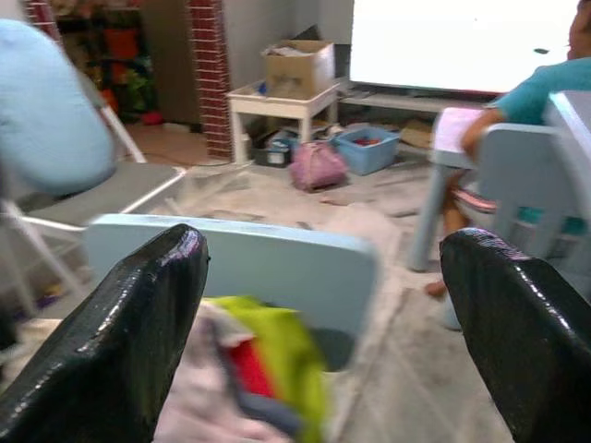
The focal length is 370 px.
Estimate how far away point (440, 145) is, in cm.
116.0
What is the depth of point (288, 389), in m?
0.316
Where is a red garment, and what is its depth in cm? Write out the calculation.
Location: (251, 371)
Edge pixels: (240, 379), (264, 367)
Span in pixels = sqrt((264 - 240)^2 + (379 - 367)^2) = 27 px
Actual span ≈ 2.3 cm
Depth = focal length * actual span / span in pixels = 370 * 2.3 / 27 = 31.5 cm
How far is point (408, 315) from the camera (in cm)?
118.1
